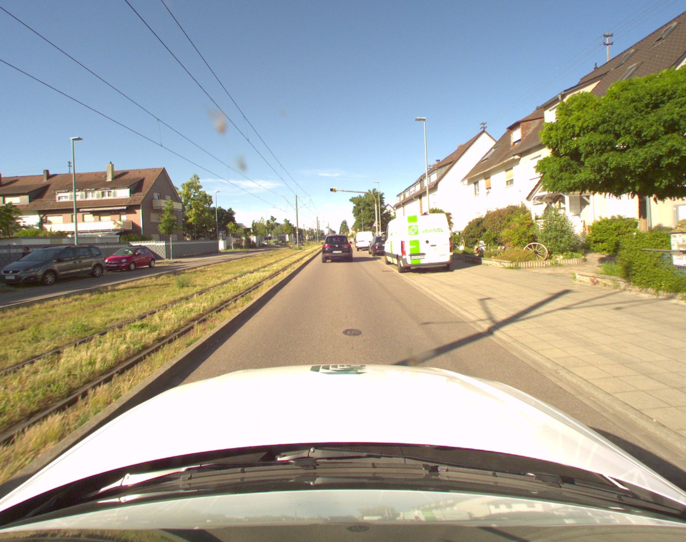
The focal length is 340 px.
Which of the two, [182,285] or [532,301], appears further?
[182,285]

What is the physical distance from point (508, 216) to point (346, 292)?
13.2 m

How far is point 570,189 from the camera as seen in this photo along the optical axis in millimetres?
8197

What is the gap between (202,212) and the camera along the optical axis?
64.9m

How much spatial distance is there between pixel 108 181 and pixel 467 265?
46422 millimetres

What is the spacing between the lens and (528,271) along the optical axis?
11.4m

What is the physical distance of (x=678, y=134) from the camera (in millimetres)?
6191

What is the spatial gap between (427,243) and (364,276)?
8.84ft

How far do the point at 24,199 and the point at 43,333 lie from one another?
49.6 metres

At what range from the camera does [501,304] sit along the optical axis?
23.2 ft

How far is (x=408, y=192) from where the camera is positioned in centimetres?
5618

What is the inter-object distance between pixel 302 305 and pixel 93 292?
27.7 feet

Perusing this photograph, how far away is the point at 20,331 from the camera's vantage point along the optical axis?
6.36 meters

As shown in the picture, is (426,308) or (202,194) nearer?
(426,308)

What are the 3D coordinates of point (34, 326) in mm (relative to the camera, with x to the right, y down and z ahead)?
(-6092, 1062, 6652)

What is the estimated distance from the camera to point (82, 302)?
9335 millimetres

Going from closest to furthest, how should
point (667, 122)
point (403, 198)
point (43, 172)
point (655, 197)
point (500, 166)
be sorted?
point (667, 122) < point (655, 197) < point (500, 166) < point (43, 172) < point (403, 198)

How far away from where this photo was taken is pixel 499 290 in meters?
8.52

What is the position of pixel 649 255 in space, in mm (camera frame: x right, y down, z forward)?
(6023, -316, 6863)

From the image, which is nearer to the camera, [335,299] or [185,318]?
[185,318]

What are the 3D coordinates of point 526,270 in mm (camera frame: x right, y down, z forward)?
(6230, -70, 11774)

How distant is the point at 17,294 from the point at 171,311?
33.1 ft

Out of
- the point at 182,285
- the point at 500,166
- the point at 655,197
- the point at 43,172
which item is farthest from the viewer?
the point at 43,172
